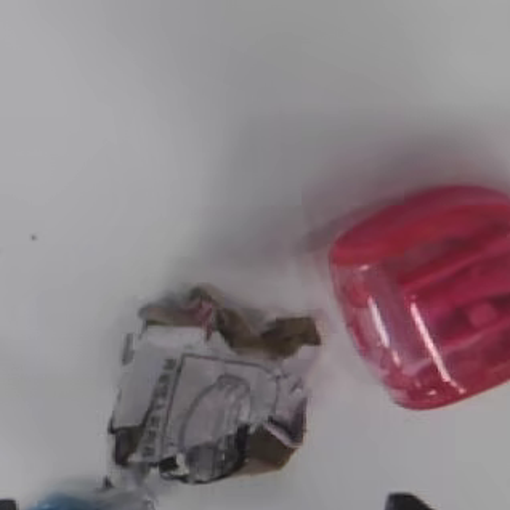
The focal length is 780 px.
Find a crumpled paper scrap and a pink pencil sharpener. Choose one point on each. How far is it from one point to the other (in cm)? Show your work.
Crumpled paper scrap: pixel (202, 404), depth ≈ 14.0 cm
Pink pencil sharpener: pixel (456, 294), depth ≈ 14.3 cm
Offset in the image plane ≈ 5.0 cm
Depth offset = 14.3 − 14.0 = 0.3 cm
Total distance = √(offset in the image plane² + depth offset²) = √(5.0² + 0.3²) = 5.0 cm
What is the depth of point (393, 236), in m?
0.140
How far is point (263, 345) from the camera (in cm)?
14.4
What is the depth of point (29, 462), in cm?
17.6
